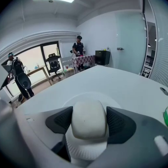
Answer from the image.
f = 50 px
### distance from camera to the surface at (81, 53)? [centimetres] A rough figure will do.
Approx. 203cm

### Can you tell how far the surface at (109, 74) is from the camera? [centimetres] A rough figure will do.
Approx. 25cm

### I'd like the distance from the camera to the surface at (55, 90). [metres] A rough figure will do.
Approx. 0.21m

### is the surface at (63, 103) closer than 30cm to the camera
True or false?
True

